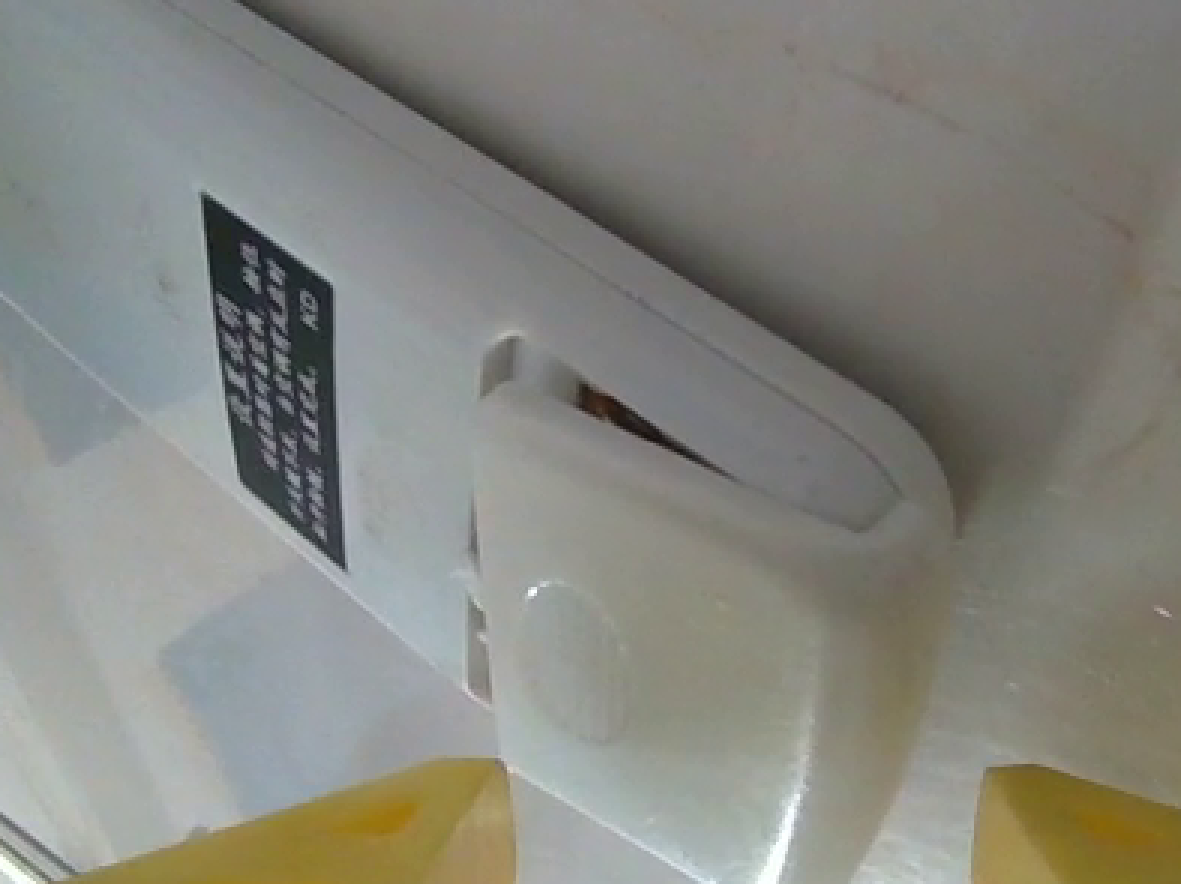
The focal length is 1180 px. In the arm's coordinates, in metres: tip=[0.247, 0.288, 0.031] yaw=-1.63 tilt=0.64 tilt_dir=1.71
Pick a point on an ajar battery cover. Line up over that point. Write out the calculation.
Ajar battery cover: at (678, 699)
Where the gripper would land: (745, 816)
Offset right in the image ≈ -0.006 m
Offset up in the image ≈ 0.011 m
Image right, in the arm's axes = (cos(yaw), sin(yaw)) = (cos(-1.63), sin(-1.63)) = (-0.059, -0.998)
Image up, in the arm's axes = (-sin(yaw), cos(yaw)) = (0.998, -0.059)
Move = offset right × image right + offset up × image up = -0.006 × (-0.059, -0.998) + 0.011 × (0.998, -0.059) = (0.011, 0.005) m
New position = tip + move = (0.247, 0.288) + (0.011, 0.005) = (0.258, 0.293) m
Length of the move = √(0.011² + 0.005²) = 0.012 m
Lined up already (within 0.02 m)? 0.012 < 0.02, so yes
